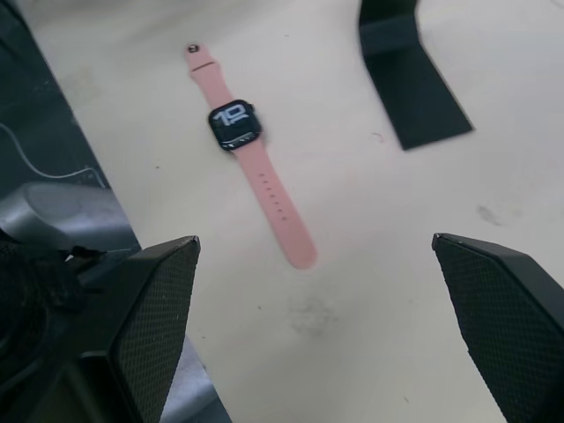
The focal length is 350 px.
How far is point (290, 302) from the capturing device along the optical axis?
0.219 metres

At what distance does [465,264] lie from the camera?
0.087m

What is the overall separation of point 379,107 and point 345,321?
16.3 centimetres

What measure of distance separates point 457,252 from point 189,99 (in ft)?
0.841

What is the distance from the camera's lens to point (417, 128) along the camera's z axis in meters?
0.257

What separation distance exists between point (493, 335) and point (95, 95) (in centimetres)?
33.4

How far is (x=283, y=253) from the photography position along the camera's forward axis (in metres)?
0.232

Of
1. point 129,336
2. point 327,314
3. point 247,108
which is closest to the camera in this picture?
point 129,336

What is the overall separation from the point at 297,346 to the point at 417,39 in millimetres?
259

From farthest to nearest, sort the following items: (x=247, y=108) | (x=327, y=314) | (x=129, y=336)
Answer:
(x=247, y=108), (x=327, y=314), (x=129, y=336)

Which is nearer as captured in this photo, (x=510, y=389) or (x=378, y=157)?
(x=510, y=389)

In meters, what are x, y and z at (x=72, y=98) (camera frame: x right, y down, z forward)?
(-0.183, -0.100, 0.305)

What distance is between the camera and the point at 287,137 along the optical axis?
266mm

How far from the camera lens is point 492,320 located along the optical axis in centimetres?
7.6

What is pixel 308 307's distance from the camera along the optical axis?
21.6 cm

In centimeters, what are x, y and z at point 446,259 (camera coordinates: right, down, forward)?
(4.7, 1.3, 9.8)

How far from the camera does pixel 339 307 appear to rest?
0.698 feet

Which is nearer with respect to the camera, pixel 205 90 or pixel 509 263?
pixel 509 263

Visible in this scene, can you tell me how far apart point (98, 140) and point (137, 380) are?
27.0cm

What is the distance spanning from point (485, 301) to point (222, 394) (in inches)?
6.75

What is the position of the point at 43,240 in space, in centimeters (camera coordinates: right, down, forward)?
(-27.8, 3.3, 40.7)

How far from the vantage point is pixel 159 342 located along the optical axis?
0.233 feet

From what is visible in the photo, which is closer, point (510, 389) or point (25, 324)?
point (510, 389)
